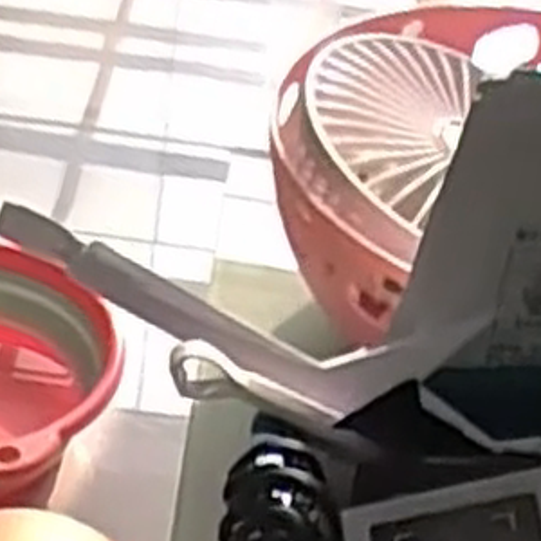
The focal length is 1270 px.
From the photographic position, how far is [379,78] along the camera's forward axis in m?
0.565

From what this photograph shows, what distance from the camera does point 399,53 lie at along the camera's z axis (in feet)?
1.883

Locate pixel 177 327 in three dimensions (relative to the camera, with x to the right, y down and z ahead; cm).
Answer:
(-2.8, 1.7, 37.7)

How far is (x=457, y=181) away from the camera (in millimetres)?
396

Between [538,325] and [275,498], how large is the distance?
120 mm

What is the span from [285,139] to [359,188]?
5.9 centimetres

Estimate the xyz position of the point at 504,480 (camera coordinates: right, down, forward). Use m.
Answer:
(0.063, 0.057, 0.348)

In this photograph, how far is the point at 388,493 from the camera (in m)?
0.362

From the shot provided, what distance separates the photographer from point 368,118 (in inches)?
22.34

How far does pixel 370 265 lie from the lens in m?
0.492

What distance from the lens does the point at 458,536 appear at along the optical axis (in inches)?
13.42

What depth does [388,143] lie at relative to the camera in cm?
57.1

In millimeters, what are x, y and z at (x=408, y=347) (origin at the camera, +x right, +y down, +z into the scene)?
(42, 24, 393)

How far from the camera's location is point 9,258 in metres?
1.129
